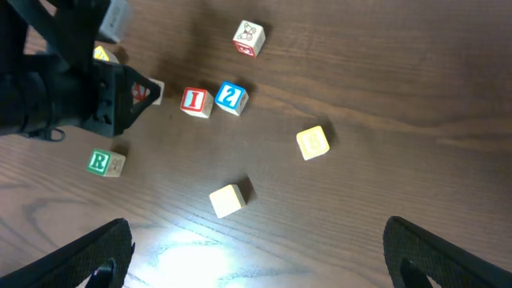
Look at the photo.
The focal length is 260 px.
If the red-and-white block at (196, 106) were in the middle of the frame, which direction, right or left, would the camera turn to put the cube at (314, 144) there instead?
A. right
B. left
A
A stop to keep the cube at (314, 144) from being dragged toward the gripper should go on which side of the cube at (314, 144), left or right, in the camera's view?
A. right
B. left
B
